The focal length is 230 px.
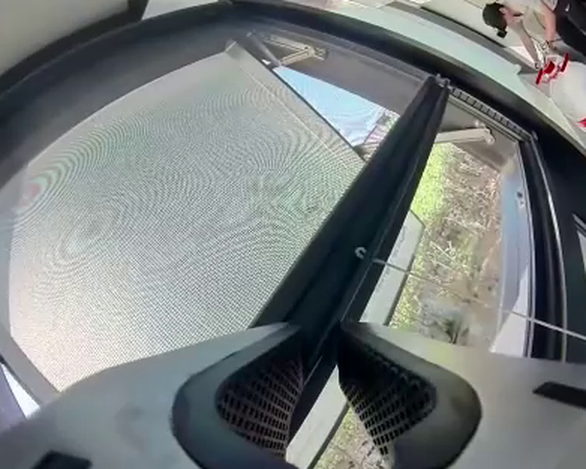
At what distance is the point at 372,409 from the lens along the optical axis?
0.261ft

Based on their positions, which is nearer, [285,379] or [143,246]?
[285,379]

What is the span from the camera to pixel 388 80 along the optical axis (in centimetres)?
37.3

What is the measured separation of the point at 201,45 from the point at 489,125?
27.06 inches

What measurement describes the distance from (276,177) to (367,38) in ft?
1.17

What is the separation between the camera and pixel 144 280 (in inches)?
13.81

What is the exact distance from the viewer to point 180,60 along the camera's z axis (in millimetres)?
438

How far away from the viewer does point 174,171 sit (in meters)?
0.41

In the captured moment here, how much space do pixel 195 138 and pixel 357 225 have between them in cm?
44.2

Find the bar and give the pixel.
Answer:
(400, 168)

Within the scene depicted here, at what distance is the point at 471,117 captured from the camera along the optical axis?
0.32 meters

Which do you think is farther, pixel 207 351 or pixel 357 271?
pixel 357 271

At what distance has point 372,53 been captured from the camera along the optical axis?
13.55 inches

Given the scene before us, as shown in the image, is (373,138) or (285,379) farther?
(373,138)

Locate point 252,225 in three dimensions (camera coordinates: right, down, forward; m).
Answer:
(-0.080, -0.017, 0.448)

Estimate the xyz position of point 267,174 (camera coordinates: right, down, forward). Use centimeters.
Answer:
(-5.8, -13.2, 48.8)

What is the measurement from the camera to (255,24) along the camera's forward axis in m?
0.42

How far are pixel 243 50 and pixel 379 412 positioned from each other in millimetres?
711
